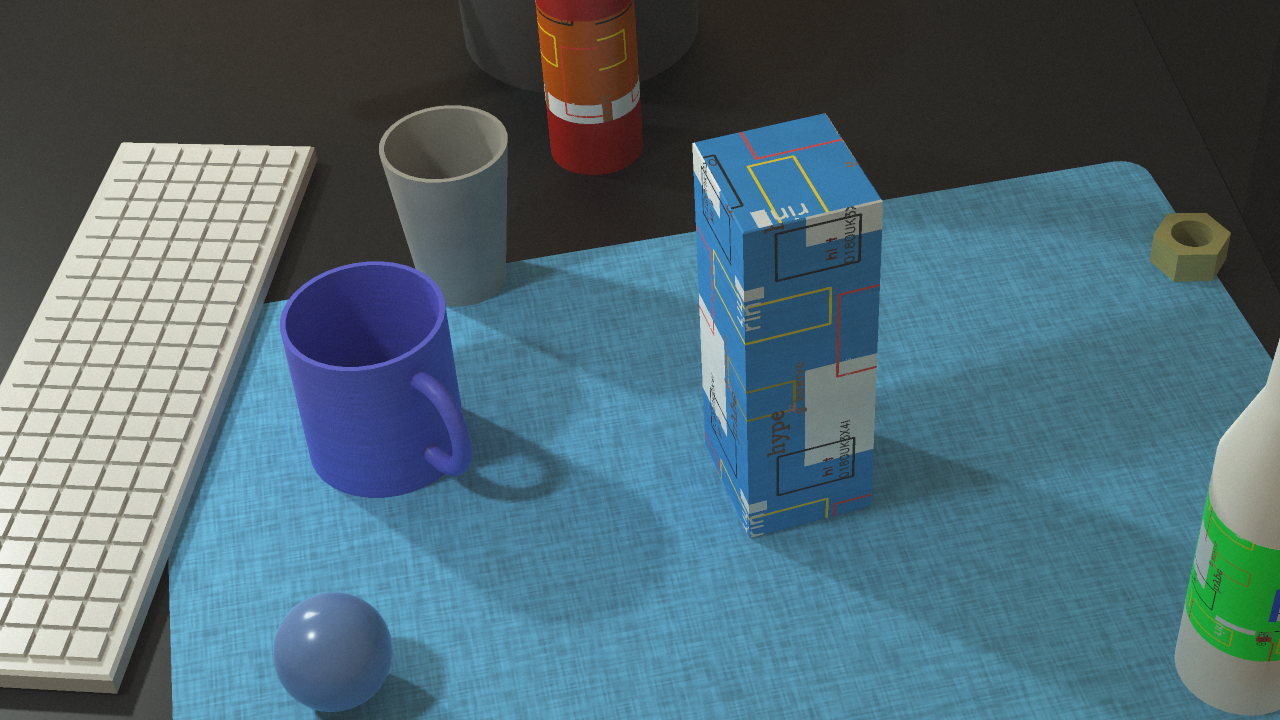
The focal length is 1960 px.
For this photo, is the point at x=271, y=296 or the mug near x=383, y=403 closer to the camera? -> the mug near x=383, y=403
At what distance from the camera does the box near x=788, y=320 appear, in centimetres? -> about 92.2 cm
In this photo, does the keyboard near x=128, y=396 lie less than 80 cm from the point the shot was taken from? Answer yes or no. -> no
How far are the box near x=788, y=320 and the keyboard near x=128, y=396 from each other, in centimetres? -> about 39.9 cm
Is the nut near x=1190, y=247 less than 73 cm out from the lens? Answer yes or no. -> no
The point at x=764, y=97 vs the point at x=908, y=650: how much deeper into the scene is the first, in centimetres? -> about 35.0 cm
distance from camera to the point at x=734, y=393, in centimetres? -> about 97.0 cm
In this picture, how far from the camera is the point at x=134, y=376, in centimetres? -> about 111.1 cm
